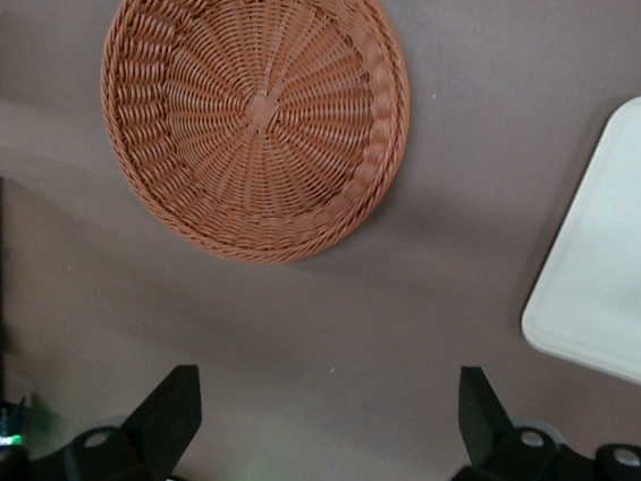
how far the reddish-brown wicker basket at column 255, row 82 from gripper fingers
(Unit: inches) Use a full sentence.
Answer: Measured at the fingertips, my distance to the reddish-brown wicker basket at column 255, row 82 is 13.9 in.
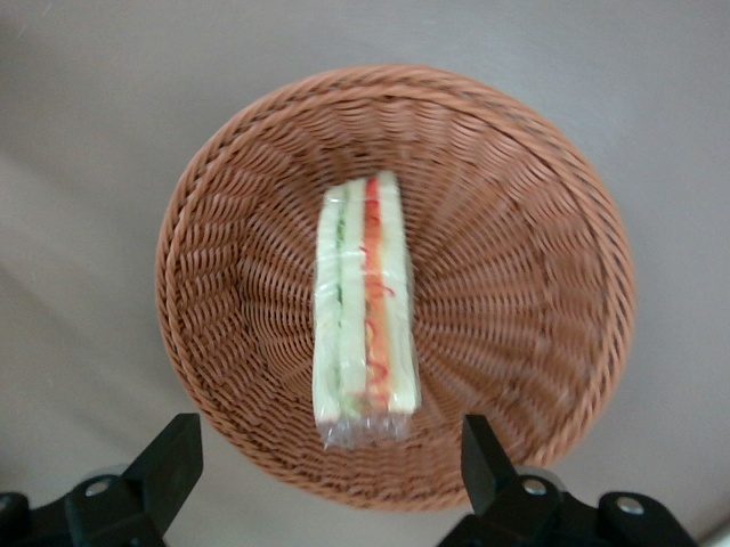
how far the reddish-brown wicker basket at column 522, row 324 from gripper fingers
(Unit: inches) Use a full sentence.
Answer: Measured at the fingertips, my distance to the reddish-brown wicker basket at column 522, row 324 is 7.2 in.
